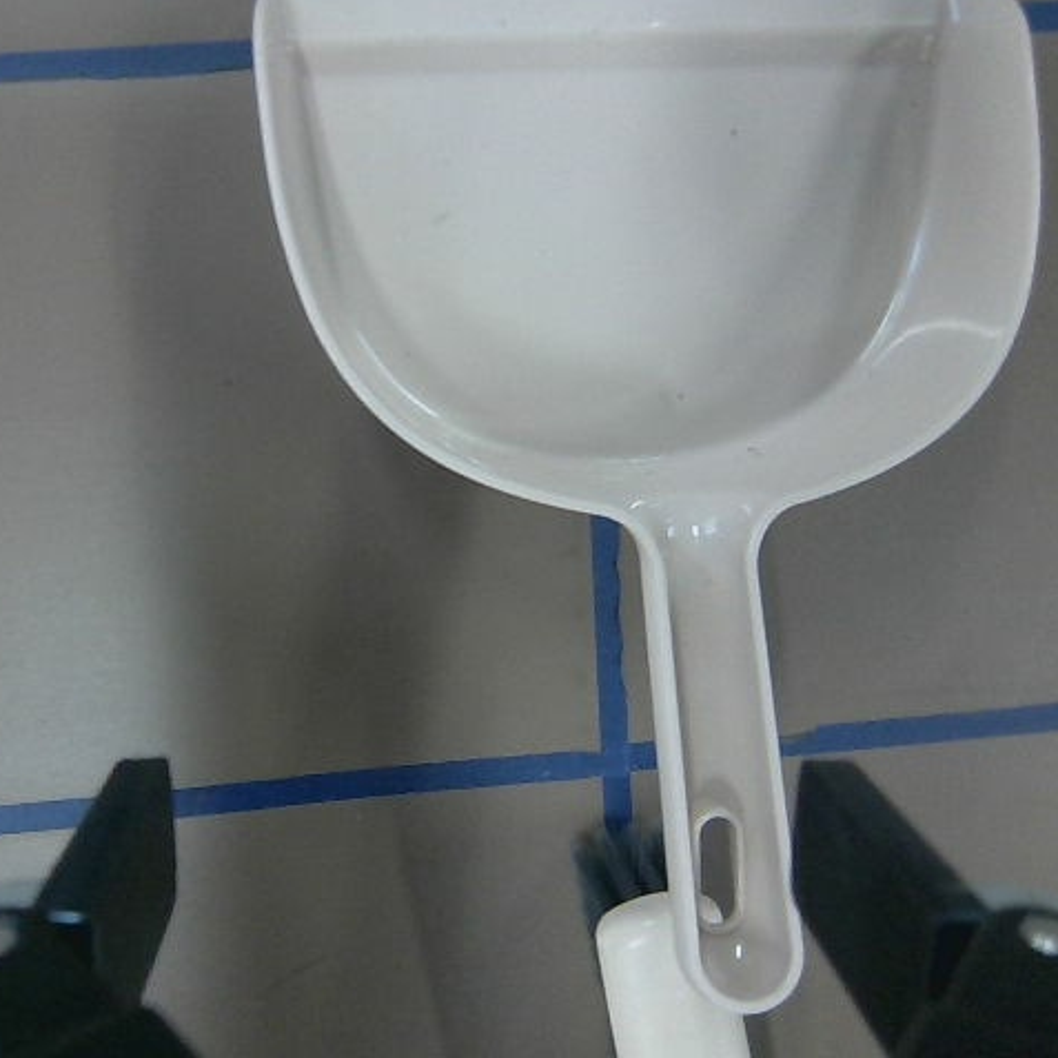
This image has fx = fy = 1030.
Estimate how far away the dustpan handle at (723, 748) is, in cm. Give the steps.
Real size ≈ 13.1 cm
Opposite edges: (694, 502), (754, 1009)
Apparent size = sqrt((754 - 694)^2 + (1009 - 502)^2) = 511 px
Distance = focal length * real size / apparent size = 1030 * 13.1 / 511 = 26.4 cm
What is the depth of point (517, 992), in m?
0.346
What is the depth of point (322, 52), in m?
0.304
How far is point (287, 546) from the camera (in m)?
0.337
